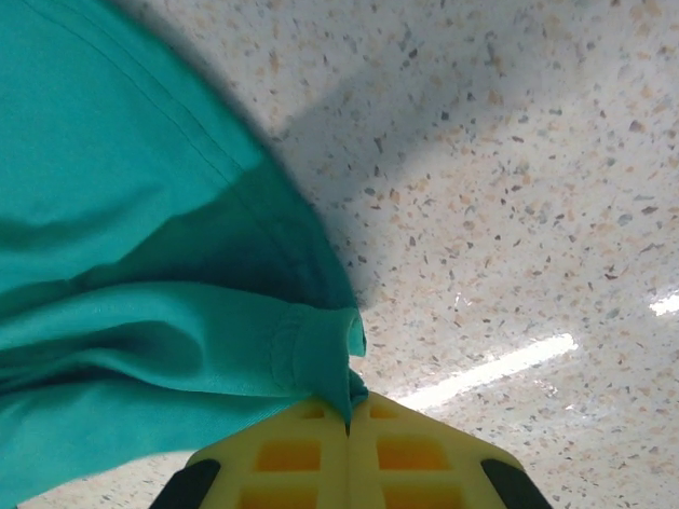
Query: How far from the camera would you say the spot at pixel <546, 256> is?
Result: around 133 mm
Query: quick q: the spot at pixel <249, 205> under 70 mm from the cam?
Result: no
Query: Quick check: how far is the spot at pixel <661, 23> from the spot at pixel <358, 57>?
Result: around 79 mm
Query: Check whether the distance from the camera to the spot at pixel <358, 57> is below 60 mm.
Result: no
Query: Depth estimate for the spot at pixel <219, 69>, please.
Result: around 141 mm
Query: How far does the spot at pixel <390, 66> lie from the point of view of this shot?
Result: around 126 mm
